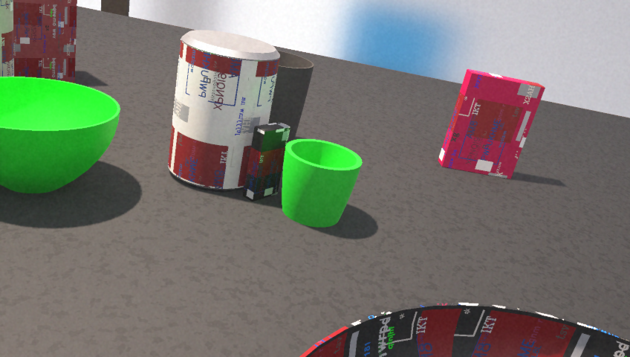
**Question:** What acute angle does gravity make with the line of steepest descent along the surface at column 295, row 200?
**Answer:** Roughly 9 degrees

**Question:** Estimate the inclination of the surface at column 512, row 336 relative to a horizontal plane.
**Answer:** Roughly 81 degrees

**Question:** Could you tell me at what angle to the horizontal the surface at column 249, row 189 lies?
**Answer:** Roughly 90 degrees

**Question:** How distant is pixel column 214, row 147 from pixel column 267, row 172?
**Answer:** Roughly 5 centimeters

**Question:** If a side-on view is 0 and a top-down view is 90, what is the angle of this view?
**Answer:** Roughly 23 degrees

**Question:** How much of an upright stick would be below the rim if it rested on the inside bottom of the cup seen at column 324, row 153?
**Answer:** Roughly 4 centimeters

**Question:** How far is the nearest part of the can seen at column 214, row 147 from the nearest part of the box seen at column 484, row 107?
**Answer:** Roughly 22 centimeters

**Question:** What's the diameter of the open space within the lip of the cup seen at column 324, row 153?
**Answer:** Roughly 5 centimeters

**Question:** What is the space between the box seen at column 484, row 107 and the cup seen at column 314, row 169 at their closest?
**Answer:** Roughly 19 centimeters

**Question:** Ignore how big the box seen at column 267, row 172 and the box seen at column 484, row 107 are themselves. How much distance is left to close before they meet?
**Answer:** Roughly 22 centimeters

